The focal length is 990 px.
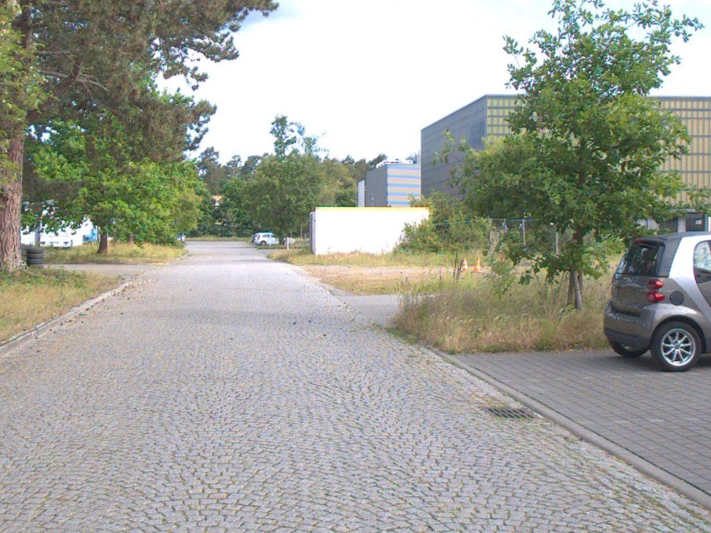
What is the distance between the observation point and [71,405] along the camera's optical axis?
8.98m

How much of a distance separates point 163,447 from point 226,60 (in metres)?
23.3

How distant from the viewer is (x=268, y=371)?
1122cm

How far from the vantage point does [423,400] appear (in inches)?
388

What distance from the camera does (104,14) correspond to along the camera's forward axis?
1716 cm

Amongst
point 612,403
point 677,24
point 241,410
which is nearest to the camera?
point 241,410

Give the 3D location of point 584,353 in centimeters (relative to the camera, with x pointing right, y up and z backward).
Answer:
(304, -111, -1349)

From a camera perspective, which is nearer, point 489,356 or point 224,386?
point 224,386

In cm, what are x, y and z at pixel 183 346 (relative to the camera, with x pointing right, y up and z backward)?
(-240, -106, -1367)

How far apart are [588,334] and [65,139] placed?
1564 inches

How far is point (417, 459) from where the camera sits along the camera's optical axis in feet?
23.0

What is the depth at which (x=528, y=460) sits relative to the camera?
7.11 metres

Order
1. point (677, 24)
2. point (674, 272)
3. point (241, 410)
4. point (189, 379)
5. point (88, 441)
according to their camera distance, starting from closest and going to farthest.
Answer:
point (88, 441) → point (241, 410) → point (189, 379) → point (674, 272) → point (677, 24)

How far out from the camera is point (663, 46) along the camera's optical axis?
1515 cm

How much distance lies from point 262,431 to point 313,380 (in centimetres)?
302

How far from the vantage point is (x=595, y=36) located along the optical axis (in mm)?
16216

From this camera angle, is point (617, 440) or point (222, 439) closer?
point (222, 439)

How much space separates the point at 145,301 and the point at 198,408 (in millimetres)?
14317

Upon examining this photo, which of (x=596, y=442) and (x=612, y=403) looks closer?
(x=596, y=442)

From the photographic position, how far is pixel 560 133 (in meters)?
15.2

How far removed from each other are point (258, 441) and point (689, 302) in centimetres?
657

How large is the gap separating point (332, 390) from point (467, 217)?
44.5 m

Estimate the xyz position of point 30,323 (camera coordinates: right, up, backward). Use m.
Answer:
(-5.34, -0.90, -15.93)
